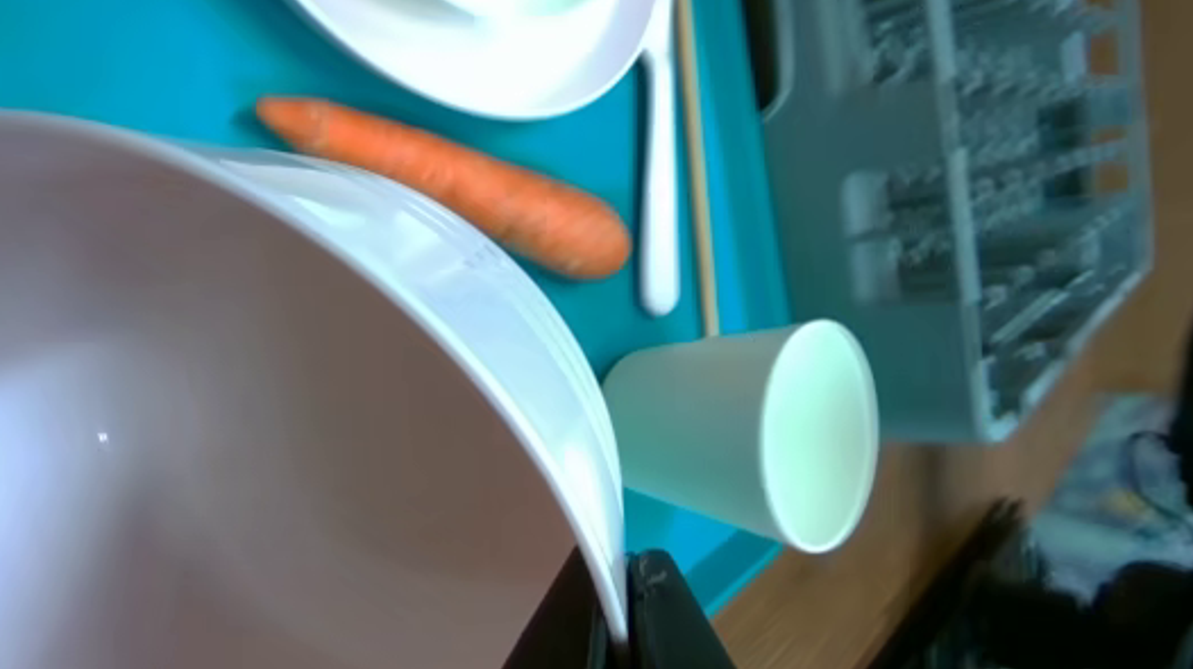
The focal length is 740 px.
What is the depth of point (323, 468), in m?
0.137
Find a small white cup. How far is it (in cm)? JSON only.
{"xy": [742, 409], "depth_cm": 22.9}
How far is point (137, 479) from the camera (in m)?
0.130
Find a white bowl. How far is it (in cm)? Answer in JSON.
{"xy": [259, 466], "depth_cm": 13.6}
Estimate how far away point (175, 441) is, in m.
0.132
